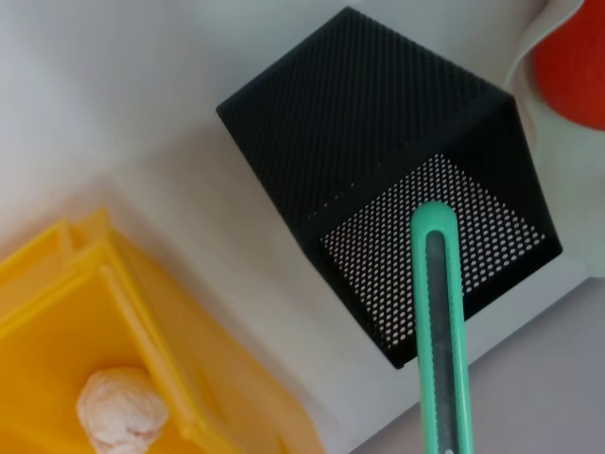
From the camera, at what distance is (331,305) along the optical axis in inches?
12.73

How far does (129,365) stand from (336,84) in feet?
0.58

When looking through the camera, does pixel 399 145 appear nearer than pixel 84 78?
Yes

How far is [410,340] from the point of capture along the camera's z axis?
200mm

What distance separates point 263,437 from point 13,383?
0.13m

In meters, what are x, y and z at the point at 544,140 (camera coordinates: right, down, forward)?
(0.124, -0.046, 0.305)

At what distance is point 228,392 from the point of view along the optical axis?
0.21m

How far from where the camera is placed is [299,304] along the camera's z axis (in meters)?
0.31

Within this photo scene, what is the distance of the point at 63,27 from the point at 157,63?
34 mm

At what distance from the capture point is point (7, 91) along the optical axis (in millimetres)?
209

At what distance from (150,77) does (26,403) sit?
17.0 centimetres

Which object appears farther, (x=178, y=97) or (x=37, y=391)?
(x=37, y=391)

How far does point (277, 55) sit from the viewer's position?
0.777 ft

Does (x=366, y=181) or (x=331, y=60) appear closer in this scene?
(x=366, y=181)

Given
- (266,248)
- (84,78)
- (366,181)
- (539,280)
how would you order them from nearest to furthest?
(366,181) → (84,78) → (266,248) → (539,280)

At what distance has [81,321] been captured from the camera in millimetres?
265

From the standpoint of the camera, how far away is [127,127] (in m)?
0.23

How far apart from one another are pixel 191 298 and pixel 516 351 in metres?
0.24

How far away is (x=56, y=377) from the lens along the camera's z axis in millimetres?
276

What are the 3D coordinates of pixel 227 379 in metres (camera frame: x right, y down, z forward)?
(-0.032, 0.059, 0.225)

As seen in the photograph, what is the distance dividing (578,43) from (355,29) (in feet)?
0.33

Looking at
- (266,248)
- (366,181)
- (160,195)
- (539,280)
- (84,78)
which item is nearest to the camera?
(366,181)

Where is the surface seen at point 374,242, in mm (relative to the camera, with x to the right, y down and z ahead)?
(27, 6, 236)
